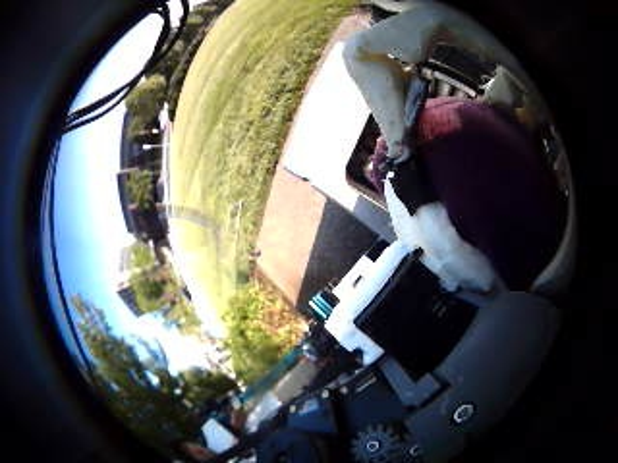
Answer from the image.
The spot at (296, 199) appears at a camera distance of 1.30 meters.
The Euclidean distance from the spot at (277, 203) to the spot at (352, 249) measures 0.87 meters.
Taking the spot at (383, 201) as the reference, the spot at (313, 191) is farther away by 0.86 meters.
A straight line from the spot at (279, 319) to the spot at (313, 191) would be 1.67 meters long.
